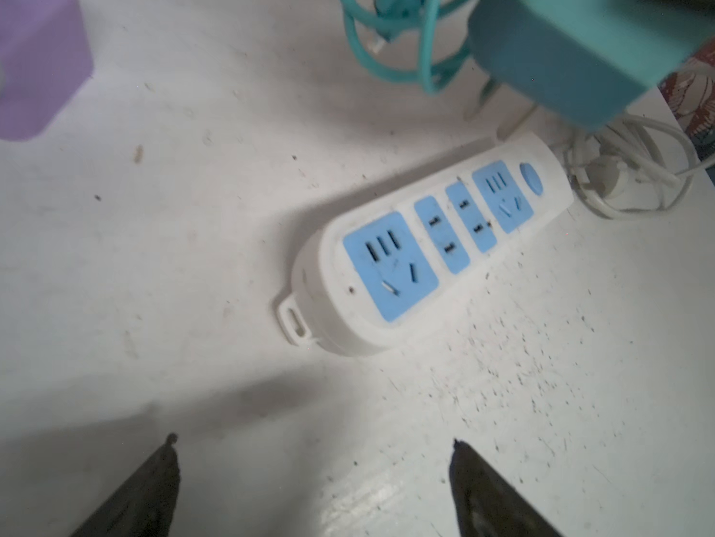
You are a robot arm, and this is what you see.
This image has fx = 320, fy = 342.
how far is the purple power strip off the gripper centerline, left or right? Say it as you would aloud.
Left: three inches.
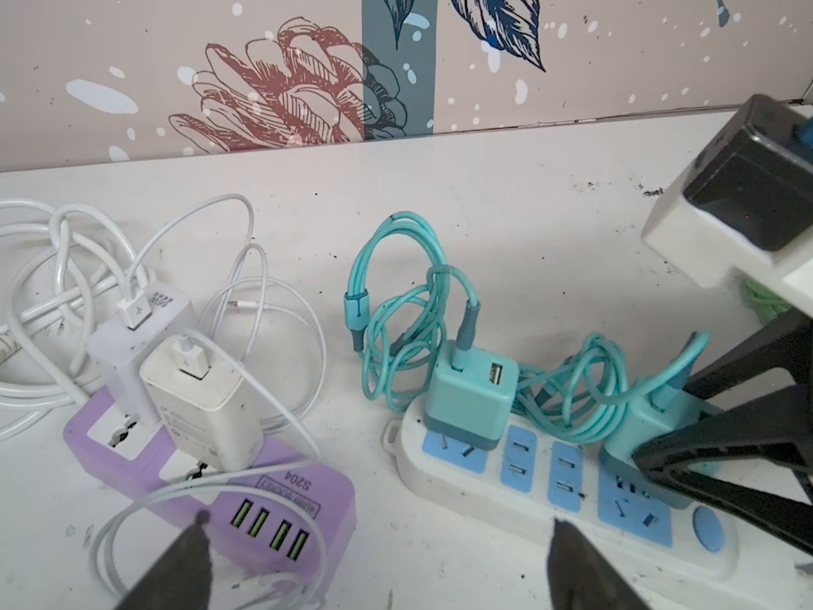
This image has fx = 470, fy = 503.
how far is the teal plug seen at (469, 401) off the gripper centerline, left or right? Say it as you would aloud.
Right: two inches.
